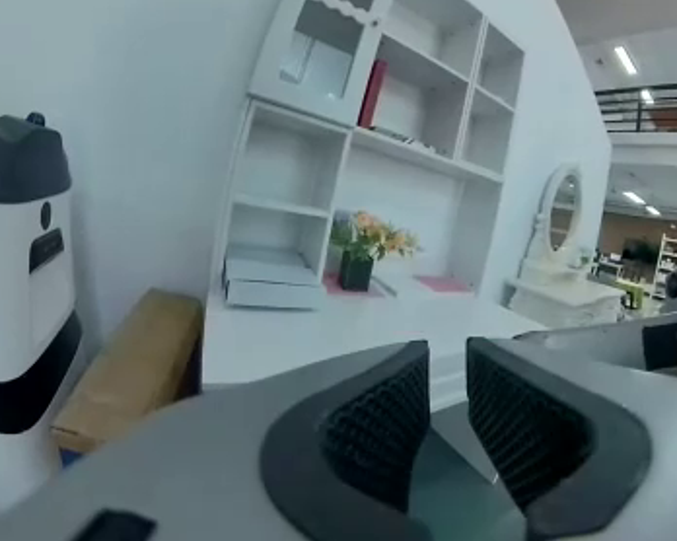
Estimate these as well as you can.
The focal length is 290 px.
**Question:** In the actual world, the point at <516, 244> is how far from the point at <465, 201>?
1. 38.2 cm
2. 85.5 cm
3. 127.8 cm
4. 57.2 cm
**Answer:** 4. 57.2 cm

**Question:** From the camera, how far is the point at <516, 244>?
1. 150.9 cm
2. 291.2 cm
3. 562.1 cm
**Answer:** 1. 150.9 cm

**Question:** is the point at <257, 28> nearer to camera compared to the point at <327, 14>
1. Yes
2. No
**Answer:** 2. No

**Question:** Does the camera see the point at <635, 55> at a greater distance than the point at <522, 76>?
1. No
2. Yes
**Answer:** 2. Yes

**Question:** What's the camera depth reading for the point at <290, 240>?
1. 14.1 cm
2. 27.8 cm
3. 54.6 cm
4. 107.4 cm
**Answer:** 4. 107.4 cm

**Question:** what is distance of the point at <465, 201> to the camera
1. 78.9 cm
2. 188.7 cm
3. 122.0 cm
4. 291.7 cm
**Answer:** 3. 122.0 cm

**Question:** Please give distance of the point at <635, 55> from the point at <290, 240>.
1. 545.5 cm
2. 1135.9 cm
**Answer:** 1. 545.5 cm

